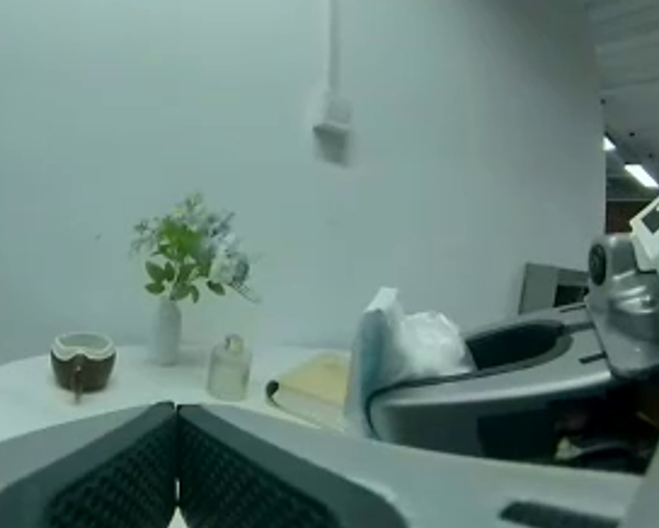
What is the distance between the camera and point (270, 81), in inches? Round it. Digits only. 32
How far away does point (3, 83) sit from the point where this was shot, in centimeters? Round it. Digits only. 47
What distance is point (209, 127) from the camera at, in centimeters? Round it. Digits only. 74
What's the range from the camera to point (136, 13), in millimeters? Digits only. 613
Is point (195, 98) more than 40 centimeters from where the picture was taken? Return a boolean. true
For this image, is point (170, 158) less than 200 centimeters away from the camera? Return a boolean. true
